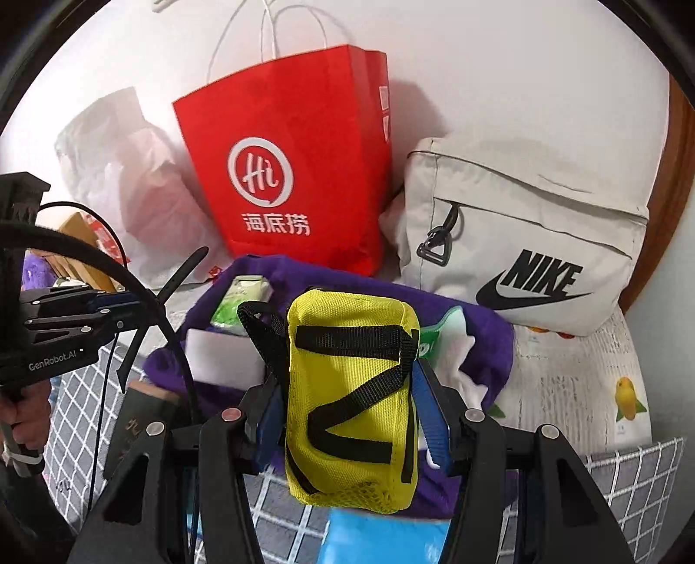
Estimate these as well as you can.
Q: Can you tell how far the spot at (287,489) is from the camera? Use centimeters. Tell me briefly.
A: Estimated at 18.5 cm.
Q: Estimate depth: the spot at (329,501). Use centimeters. Tell me briefly.
A: Roughly 8.8 cm.
Q: Judging by depth only, is the spot at (252,214) nearer to the viewer than the spot at (202,214)? (yes/no)
A: yes
Q: Give me the range from the camera to the spot at (179,198). Use centimeters. Tell me briefly.
A: The spot at (179,198) sits about 31.5 cm away.
Q: Which object lies further away from the lens, the spot at (386,365) or the spot at (338,152)? Tell me briefly.
A: The spot at (338,152), I'd say.
Q: Find the distance between the spot at (386,365) and the spot at (287,489). Use centimeters. Tell me briefly.
A: Roughly 17.2 cm in a straight line.
